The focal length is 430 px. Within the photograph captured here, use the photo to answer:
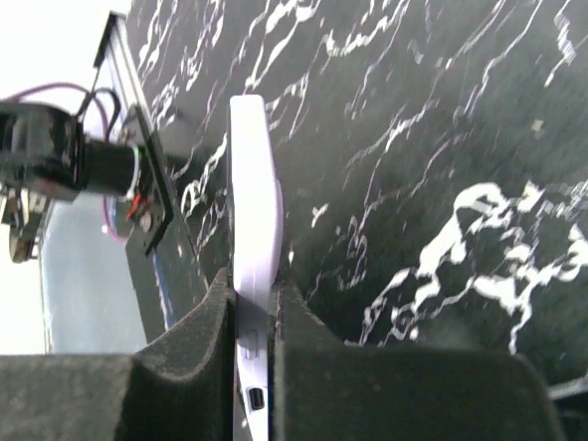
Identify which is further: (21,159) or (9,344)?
(9,344)

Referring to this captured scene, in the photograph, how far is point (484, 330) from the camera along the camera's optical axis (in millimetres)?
178

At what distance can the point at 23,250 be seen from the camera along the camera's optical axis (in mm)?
1813

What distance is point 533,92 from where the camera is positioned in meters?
0.175

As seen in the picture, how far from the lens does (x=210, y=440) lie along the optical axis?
0.060 metres

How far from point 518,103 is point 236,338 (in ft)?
0.509

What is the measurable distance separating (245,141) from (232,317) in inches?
2.10

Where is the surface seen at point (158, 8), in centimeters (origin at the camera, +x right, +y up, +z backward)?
(-16.3, 25.4, -51.4)

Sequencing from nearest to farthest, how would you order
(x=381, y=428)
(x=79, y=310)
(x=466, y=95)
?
(x=381, y=428) → (x=466, y=95) → (x=79, y=310)

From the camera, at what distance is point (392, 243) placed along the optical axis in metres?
0.217

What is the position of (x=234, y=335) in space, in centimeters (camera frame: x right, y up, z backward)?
(-1.2, -2.3, -8.7)

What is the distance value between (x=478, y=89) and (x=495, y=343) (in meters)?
0.109

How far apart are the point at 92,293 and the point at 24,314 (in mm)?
1913

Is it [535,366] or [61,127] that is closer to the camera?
[535,366]

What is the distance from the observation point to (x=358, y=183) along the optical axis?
9.41 inches

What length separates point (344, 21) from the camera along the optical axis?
0.861 ft

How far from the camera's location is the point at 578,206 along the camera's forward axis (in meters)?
0.158

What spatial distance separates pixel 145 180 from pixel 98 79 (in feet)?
1.103

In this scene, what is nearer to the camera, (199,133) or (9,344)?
(199,133)

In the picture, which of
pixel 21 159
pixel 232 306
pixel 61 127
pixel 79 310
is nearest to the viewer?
pixel 232 306

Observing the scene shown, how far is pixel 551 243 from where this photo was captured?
0.534ft

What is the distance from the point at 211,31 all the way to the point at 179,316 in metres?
0.263

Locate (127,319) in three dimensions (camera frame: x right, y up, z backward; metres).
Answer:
(-0.189, -0.112, -0.479)
